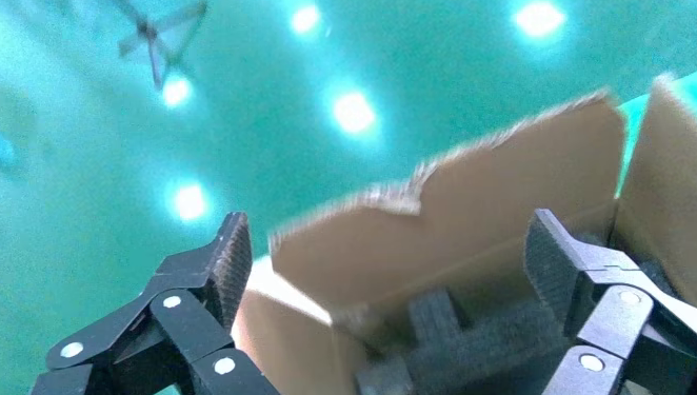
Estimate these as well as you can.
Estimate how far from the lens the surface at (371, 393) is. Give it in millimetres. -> 384 mm or so.
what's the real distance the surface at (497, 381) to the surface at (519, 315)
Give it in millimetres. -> 67 mm
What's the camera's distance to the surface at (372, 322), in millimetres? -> The camera is 445 mm from the surface at (372, 322).
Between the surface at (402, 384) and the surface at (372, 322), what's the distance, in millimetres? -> Approximately 75 mm.
